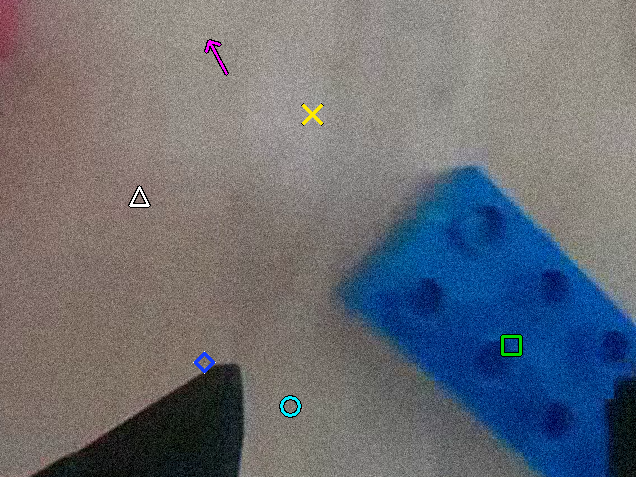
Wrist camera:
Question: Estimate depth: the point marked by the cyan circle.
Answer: ~13.7 cm.

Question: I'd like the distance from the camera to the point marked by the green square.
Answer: ~12.3 cm.

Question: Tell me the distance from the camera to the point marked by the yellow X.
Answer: ~13.9 cm.

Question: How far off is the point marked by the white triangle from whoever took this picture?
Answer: ~13.3 cm.

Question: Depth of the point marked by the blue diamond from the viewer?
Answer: ~13.4 cm.

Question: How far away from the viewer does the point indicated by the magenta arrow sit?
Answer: ~13.6 cm.

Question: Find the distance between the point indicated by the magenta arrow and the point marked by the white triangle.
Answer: ~3.1 cm.

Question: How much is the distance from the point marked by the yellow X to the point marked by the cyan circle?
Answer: ~5.6 cm.

